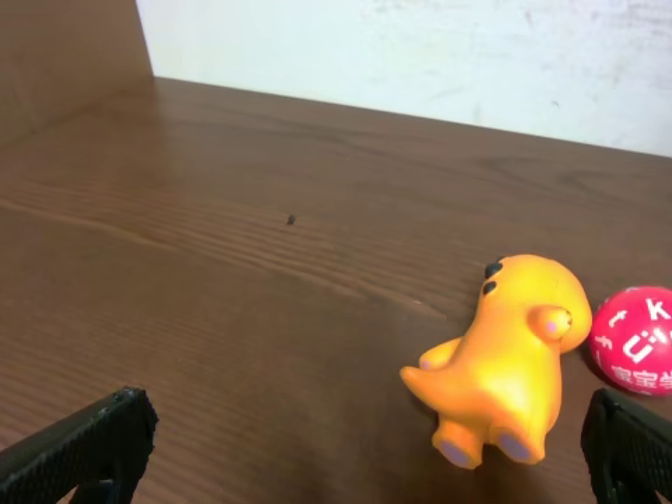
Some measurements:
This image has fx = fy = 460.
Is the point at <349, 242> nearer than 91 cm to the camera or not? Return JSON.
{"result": true}
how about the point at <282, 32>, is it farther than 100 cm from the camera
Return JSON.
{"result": false}
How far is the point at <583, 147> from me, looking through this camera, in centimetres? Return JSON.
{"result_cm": 53.5}
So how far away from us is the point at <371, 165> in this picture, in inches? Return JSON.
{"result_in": 19.4}
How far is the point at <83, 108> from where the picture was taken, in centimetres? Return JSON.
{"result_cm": 61.1}
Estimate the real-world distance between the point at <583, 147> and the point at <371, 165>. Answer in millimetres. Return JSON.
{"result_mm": 267}
